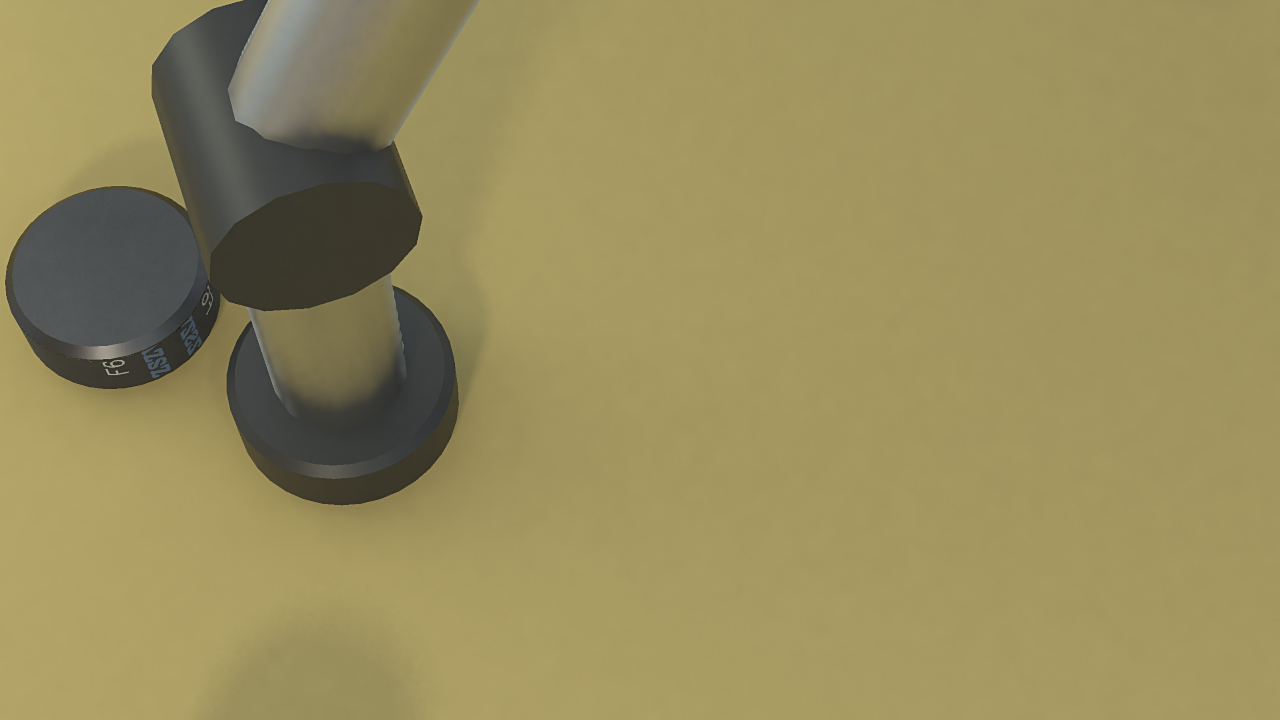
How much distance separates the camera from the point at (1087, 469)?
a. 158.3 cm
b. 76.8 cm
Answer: b
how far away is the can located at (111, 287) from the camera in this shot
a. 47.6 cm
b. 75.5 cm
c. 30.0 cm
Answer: b
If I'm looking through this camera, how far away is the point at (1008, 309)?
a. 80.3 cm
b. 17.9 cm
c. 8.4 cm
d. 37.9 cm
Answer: a
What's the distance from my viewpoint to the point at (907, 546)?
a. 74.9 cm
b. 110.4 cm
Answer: a
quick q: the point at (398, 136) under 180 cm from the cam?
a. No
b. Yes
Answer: b
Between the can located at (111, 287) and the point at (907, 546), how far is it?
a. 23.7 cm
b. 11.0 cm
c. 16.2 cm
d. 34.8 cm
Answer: d
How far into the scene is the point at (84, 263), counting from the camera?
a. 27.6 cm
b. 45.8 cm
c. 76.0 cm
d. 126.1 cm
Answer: c
